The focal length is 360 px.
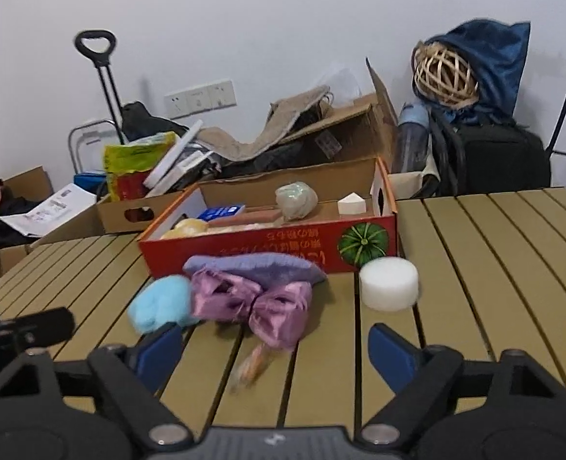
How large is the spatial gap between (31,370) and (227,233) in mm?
342

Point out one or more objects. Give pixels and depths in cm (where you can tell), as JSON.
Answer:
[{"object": "foam cylinder", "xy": [389, 284], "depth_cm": 32.7}, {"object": "plush toy", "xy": [161, 303], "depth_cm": 36.6}, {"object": "satin bow", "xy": [251, 303], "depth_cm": 34.3}, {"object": "box", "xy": [270, 245]}]

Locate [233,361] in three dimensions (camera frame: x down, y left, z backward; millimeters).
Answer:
(123, 46, -321)

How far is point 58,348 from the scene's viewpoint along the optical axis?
0.37m

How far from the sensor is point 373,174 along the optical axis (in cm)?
57.3

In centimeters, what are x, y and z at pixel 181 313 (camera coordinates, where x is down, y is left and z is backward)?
(8.7, 10.5, -36.0)

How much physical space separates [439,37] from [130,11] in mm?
1004

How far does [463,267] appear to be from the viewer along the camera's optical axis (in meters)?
0.37

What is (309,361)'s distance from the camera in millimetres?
298

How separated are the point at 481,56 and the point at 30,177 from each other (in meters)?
1.78

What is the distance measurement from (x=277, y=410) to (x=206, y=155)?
0.51 m

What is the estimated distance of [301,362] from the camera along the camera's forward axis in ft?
0.98

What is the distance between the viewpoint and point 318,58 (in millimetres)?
1010

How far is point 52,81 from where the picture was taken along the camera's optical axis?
3.835ft

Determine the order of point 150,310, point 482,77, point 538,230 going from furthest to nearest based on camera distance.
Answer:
point 482,77, point 538,230, point 150,310

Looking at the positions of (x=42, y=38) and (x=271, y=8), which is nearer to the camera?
(x=271, y=8)

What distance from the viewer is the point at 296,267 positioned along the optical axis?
0.34 metres

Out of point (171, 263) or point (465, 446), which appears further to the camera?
point (171, 263)
